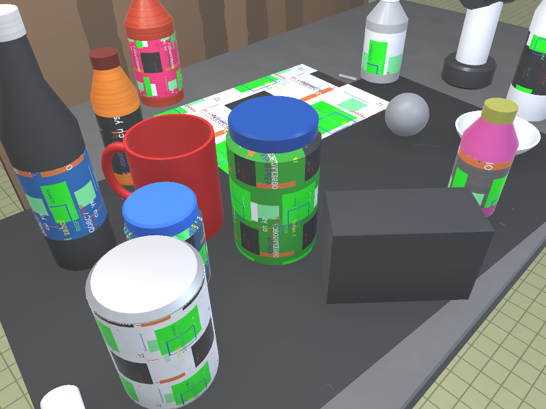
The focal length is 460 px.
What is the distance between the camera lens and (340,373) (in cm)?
35.2

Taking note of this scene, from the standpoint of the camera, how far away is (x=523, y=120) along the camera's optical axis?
1.964 ft

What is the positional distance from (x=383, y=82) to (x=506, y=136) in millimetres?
348

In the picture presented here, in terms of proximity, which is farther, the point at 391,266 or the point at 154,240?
the point at 391,266

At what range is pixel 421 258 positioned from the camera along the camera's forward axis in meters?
0.369

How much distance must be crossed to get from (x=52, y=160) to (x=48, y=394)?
174 mm

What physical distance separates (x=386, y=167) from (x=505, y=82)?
34.0 cm

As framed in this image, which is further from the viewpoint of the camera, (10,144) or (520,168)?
(520,168)

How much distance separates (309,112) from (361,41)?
1.962 feet

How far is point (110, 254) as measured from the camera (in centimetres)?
30.1

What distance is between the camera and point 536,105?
63.3cm

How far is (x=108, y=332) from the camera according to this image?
0.909 feet

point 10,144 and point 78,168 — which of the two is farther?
point 78,168

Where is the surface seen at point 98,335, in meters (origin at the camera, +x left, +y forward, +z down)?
(0.146, 0.383, 0.109)

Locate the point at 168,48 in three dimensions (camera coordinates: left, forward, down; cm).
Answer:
(15.0, 65.8, -22.4)

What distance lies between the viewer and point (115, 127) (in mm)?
496

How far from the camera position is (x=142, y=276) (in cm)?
28.5
